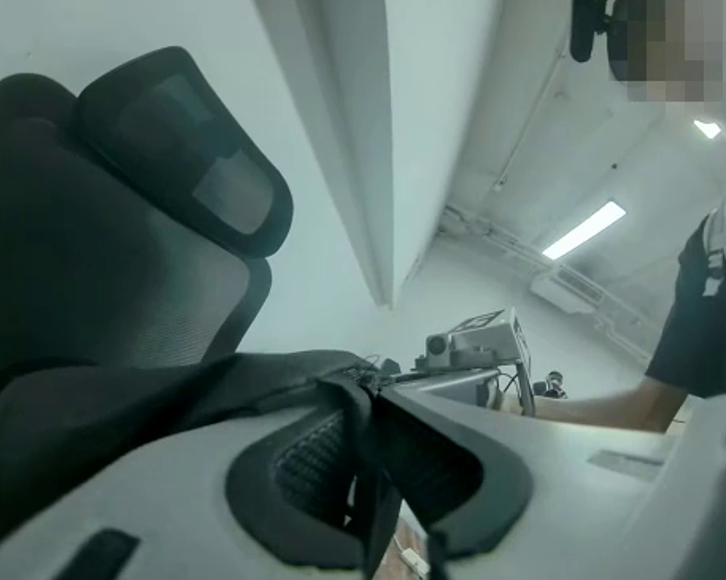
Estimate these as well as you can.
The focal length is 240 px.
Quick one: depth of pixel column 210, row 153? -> 29.8 centimetres.
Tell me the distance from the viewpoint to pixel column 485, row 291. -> 370.8 centimetres.
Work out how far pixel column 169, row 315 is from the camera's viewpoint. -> 34.3 centimetres.
